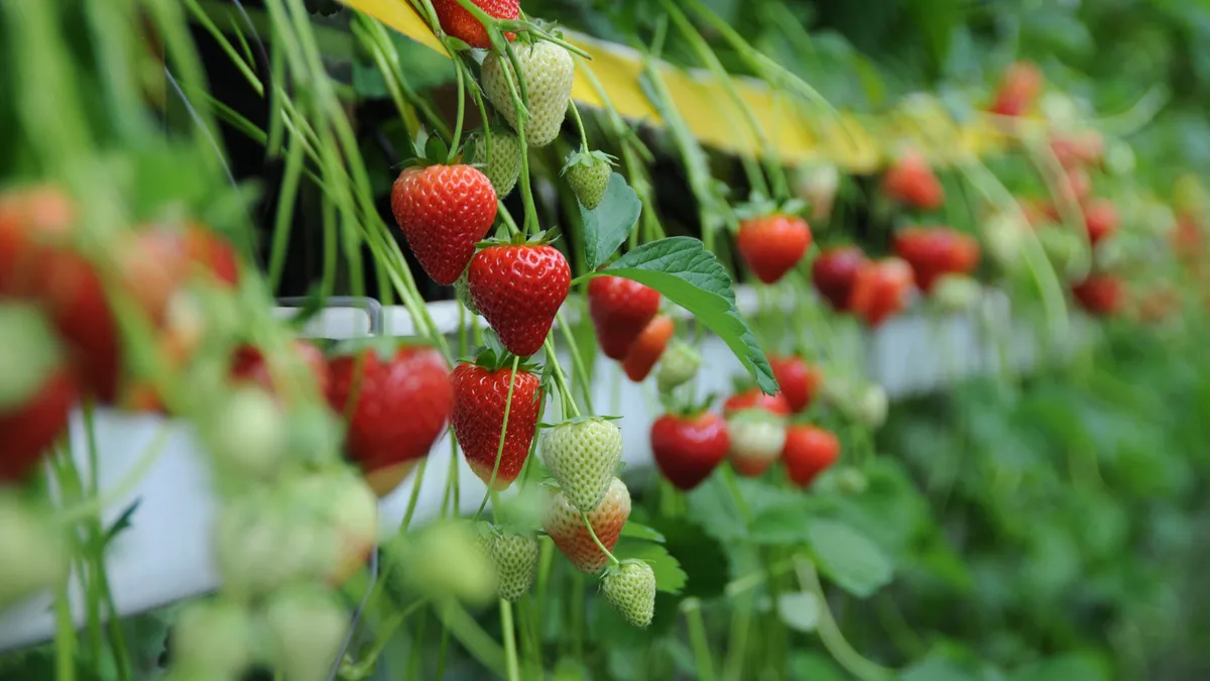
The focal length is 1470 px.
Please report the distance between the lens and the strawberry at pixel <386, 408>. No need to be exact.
approx. 17 in
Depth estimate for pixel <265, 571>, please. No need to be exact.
approx. 13 in
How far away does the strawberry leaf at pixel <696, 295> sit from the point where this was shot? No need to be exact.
approx. 20 in
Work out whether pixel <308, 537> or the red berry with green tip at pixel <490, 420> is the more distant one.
the red berry with green tip at pixel <490, 420>
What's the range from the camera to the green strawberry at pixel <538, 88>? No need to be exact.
approx. 19 in
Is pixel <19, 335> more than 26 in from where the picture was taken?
no
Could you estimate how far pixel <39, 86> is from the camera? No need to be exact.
approx. 12 in
